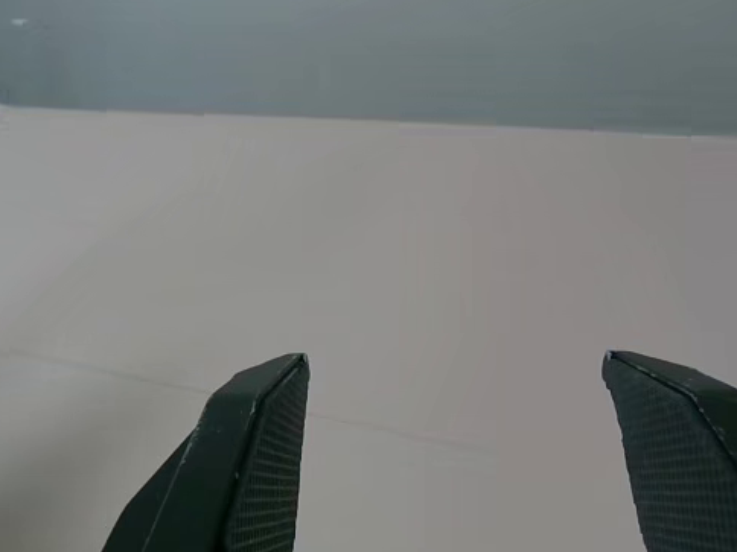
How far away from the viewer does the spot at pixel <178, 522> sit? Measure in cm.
It's about 6.2cm away.
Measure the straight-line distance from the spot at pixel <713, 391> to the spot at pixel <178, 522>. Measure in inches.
I'd say 2.6in.
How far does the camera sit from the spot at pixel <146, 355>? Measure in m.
Maybe 0.364m.
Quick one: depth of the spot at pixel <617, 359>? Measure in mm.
It's 96mm away.
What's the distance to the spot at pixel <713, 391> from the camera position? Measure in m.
0.075m, roughly.
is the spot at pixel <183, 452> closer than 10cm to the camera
yep
